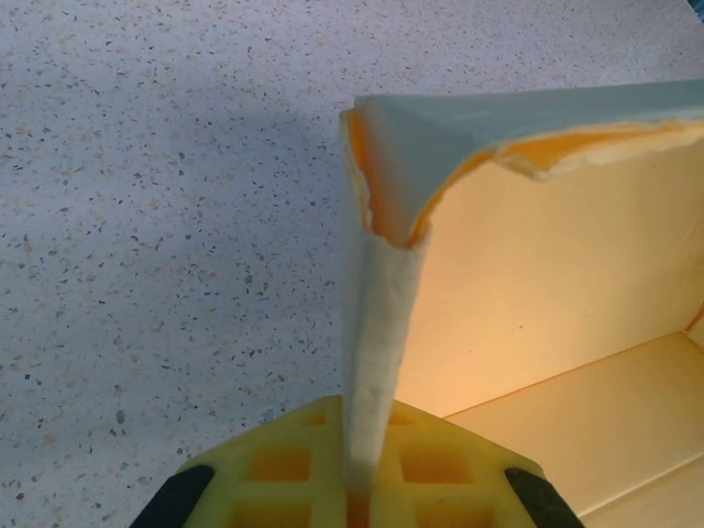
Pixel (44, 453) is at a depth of 17.1 cm.
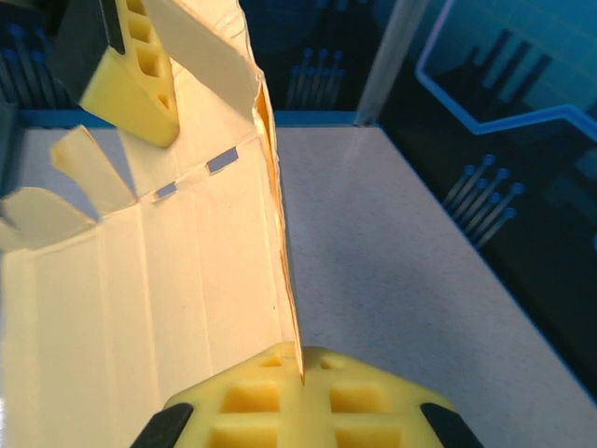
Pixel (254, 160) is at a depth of 13.1 cm.
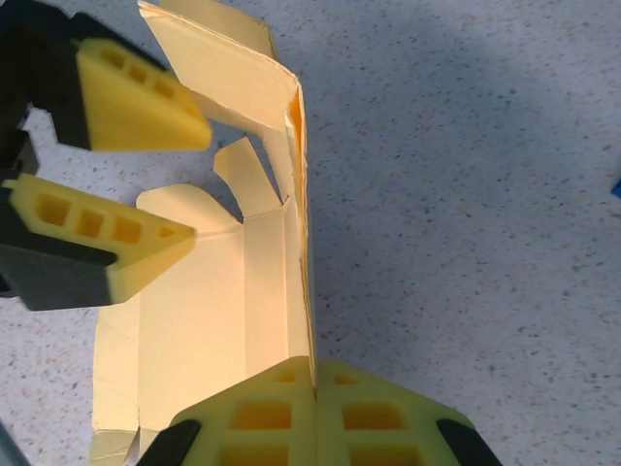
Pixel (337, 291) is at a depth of 26.9 cm.
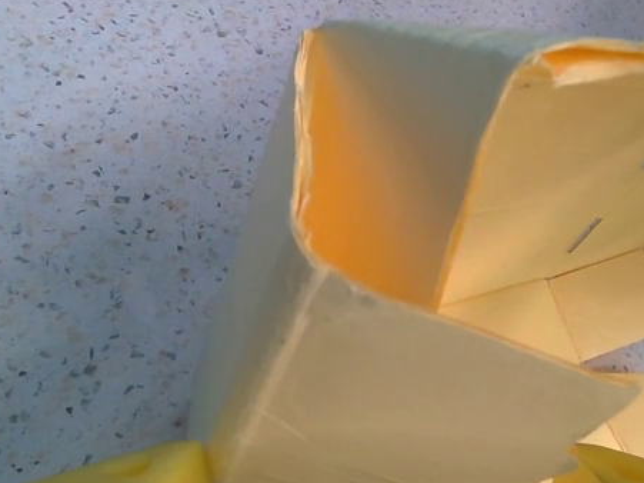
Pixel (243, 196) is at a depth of 20.7 cm.
